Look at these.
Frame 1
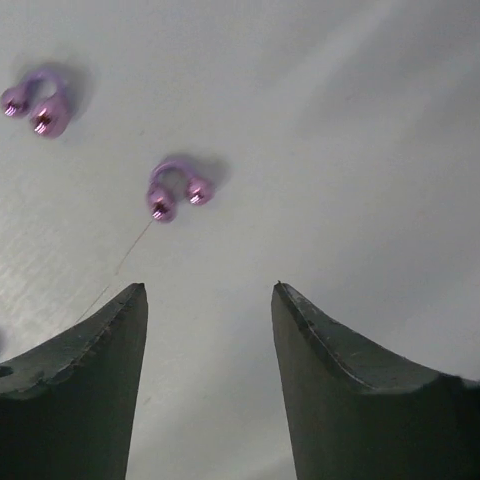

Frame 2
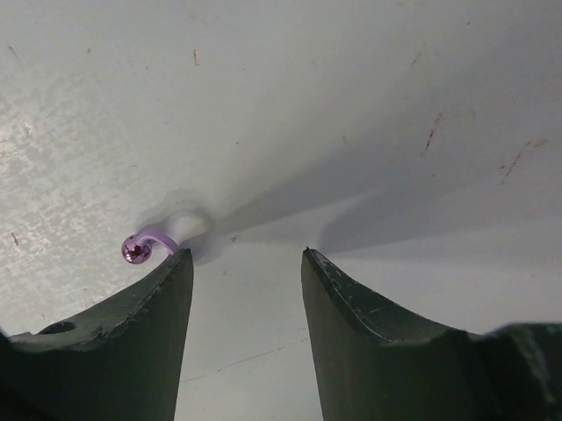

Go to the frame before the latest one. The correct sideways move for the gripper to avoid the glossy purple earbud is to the right.
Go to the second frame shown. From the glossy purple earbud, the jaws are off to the right as seen in the photo.
